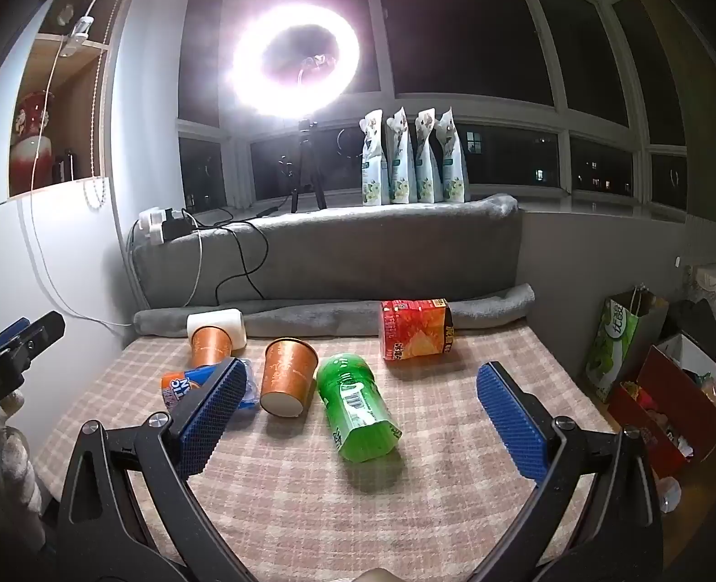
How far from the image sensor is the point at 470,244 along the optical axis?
454 millimetres

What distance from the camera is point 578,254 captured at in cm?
44.2

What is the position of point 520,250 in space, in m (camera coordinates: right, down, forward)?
(0.300, -0.072, 0.451)

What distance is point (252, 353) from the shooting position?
1.459 ft

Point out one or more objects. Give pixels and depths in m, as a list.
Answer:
- white holder (221,318): 0.424 m
- checked cloth (312,495): 0.206 m
- green bottle (358,411): 0.238 m
- free copper cup (287,379): 0.299 m
- red canister (414,329): 0.357 m
- grey cushion (358,250): 0.472 m

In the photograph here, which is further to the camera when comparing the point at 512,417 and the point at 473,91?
the point at 473,91

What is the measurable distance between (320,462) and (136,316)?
54.8 cm

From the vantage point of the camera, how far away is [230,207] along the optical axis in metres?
1.161

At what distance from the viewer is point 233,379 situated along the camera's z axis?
98 millimetres

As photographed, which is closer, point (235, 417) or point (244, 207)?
point (235, 417)

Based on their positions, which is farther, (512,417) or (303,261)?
(303,261)

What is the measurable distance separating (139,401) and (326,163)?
1.157m

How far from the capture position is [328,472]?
9.12 inches

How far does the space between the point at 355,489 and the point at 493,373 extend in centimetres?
19.7

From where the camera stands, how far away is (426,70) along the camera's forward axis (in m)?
0.936

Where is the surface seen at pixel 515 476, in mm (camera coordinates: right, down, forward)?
(147, 175, 189)

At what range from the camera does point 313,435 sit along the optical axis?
0.918 ft

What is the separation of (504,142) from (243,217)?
1240 mm
